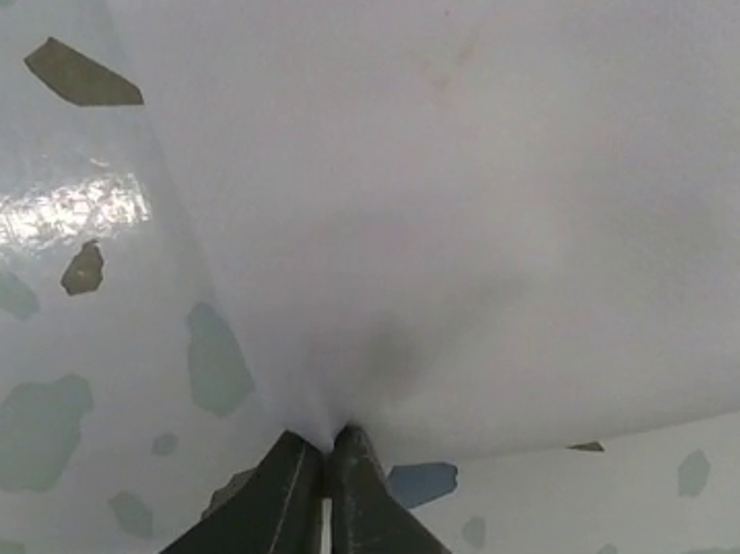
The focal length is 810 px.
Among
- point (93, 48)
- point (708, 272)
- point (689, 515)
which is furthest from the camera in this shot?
point (689, 515)

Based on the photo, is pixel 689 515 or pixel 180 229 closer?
pixel 180 229

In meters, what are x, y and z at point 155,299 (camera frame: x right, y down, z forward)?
(-0.036, 0.004, 0.136)

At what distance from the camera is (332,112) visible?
4.96 inches

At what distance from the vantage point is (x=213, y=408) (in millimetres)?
145

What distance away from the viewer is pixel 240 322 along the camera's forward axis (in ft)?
0.456

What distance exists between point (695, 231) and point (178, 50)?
9.0 cm

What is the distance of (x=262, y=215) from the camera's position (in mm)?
132

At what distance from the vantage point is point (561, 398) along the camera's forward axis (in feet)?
0.493

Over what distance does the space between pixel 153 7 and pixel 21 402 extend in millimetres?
72

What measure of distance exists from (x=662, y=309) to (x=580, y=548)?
0.190ft

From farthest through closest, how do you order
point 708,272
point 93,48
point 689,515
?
point 689,515, point 708,272, point 93,48

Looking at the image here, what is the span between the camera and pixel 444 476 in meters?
0.156

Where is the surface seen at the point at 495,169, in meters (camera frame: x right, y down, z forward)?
(0.020, -0.017, 0.131)

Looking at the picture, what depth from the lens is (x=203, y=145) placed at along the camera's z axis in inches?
4.98

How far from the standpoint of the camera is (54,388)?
0.140 m

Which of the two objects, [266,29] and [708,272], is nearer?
[266,29]

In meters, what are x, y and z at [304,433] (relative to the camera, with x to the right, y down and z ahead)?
(-0.012, 0.029, 0.149)

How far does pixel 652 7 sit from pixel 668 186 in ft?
0.095

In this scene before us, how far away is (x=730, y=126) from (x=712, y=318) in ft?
0.113

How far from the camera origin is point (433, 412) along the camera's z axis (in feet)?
0.490

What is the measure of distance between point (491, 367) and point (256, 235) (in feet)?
0.160
